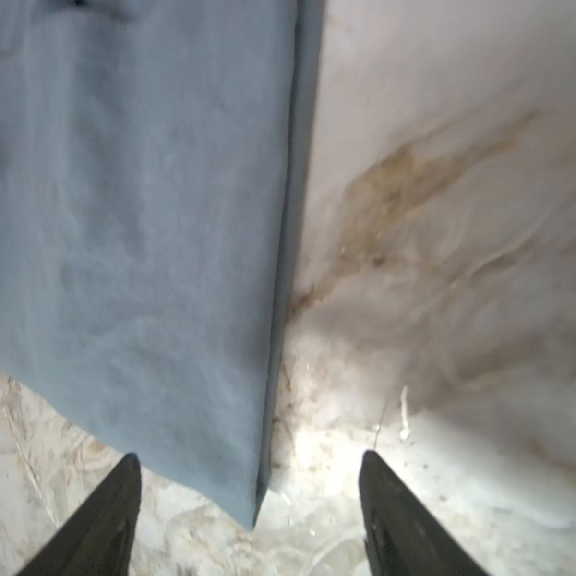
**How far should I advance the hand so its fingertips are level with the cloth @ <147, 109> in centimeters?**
10.1 centimeters

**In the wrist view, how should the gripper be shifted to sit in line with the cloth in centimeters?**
left by 4.4 centimeters, up by 8.8 centimeters

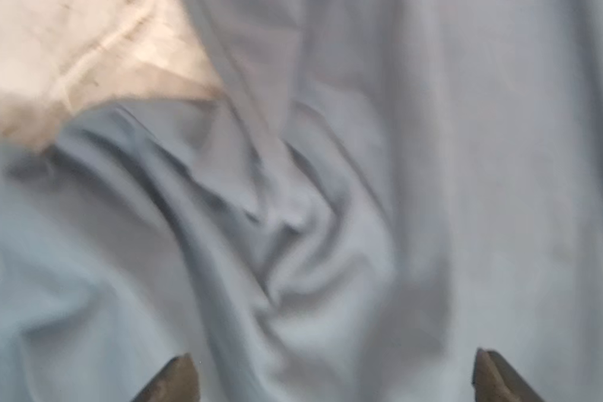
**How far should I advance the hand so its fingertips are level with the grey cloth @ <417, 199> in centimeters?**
12.1 centimeters

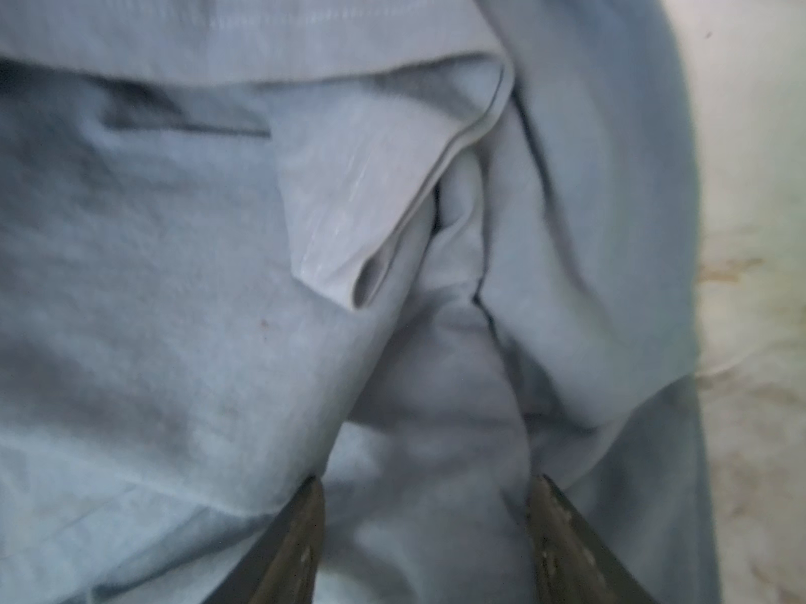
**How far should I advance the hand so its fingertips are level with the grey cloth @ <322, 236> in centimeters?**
2.1 centimeters

